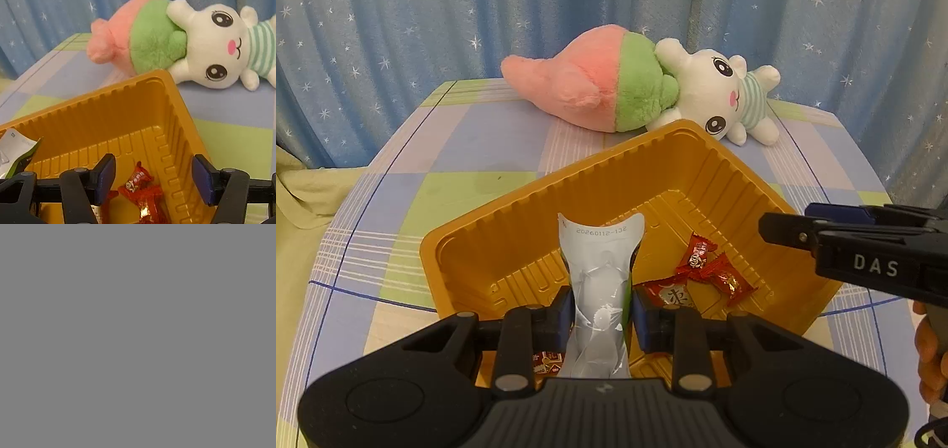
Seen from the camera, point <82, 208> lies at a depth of 0.07 meters.
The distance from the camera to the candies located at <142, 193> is 0.24 meters.
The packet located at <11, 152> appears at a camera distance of 0.20 meters.
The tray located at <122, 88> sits 0.29 meters from the camera.
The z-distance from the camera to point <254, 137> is 0.27 meters.
